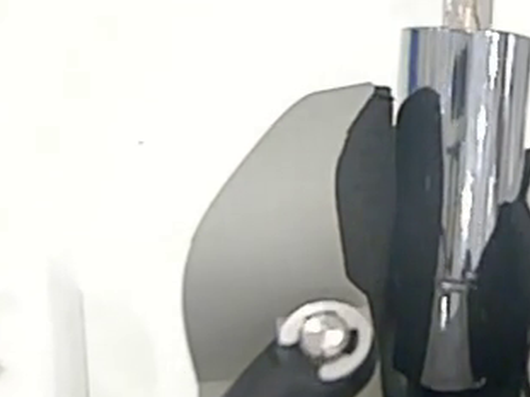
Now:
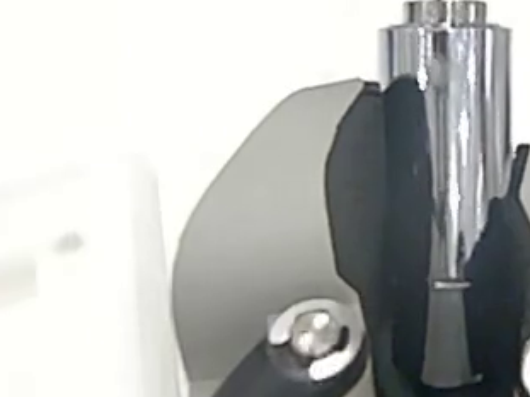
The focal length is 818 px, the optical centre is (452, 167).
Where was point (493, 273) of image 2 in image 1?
moved
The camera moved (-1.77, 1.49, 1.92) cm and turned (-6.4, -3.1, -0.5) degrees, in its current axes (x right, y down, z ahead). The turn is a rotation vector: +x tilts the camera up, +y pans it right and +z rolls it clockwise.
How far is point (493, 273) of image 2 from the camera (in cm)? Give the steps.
In image 1: it moved, so can't triangulate
Depth by eye ≈ 10.8 cm
